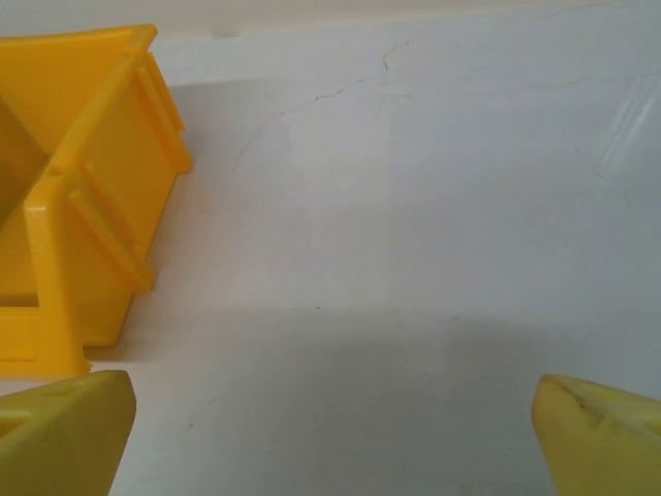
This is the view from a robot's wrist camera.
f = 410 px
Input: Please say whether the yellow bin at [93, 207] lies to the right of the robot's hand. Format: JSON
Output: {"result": false}
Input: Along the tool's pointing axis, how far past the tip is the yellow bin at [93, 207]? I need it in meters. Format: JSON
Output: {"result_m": 0.075}
